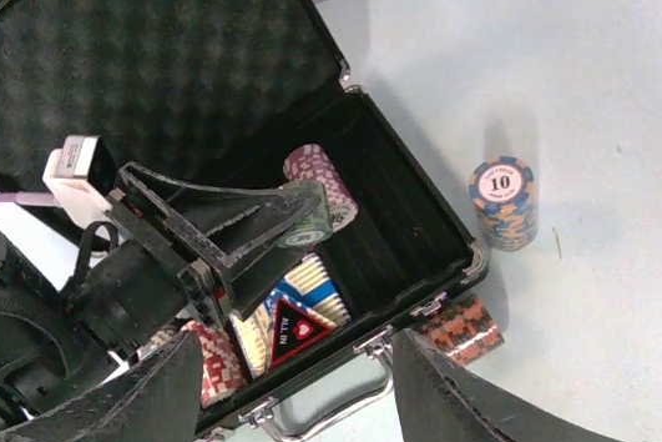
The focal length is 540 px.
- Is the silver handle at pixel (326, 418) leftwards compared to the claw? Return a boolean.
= False
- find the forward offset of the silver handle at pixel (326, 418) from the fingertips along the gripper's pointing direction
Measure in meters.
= 0.096
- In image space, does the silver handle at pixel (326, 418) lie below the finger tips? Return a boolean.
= True
